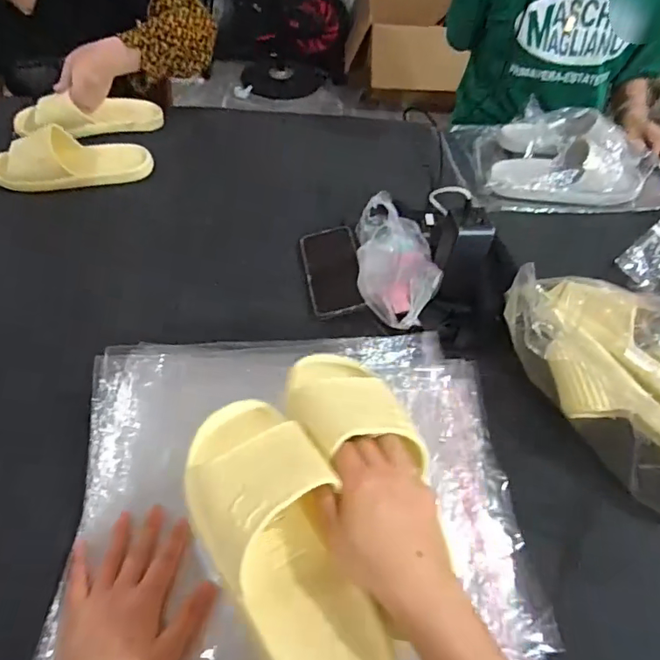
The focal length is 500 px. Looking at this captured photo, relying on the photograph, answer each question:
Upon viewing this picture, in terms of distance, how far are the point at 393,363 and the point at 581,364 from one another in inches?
7.85

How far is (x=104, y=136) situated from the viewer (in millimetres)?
925

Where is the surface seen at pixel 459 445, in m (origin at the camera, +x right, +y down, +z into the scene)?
(0.139, 0.125, 0.527)

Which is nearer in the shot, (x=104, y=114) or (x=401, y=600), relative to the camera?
(x=401, y=600)

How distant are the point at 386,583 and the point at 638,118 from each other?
3.553 feet

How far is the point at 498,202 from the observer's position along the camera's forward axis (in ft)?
2.830

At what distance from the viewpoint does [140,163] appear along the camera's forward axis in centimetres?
84.1

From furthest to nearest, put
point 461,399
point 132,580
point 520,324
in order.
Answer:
point 461,399 > point 520,324 > point 132,580

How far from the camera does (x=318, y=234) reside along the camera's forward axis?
74.9 cm

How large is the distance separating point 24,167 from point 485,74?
0.968 metres

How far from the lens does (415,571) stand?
327 mm

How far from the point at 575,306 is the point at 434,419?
188 mm

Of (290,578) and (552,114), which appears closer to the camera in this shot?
(290,578)

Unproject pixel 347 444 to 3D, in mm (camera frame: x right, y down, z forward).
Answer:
(14, 90, 383)

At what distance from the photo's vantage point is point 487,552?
0.452 meters

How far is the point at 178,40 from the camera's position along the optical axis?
39.27 inches

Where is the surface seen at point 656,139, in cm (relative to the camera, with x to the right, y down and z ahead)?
(61.9, -35.8, 95.4)

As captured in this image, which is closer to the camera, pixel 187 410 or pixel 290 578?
pixel 290 578

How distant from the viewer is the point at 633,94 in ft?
3.609

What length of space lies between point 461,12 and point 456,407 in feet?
3.193

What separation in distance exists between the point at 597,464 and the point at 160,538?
448 millimetres

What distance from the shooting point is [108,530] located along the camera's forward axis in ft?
1.492

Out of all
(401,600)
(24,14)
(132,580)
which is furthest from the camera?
(24,14)
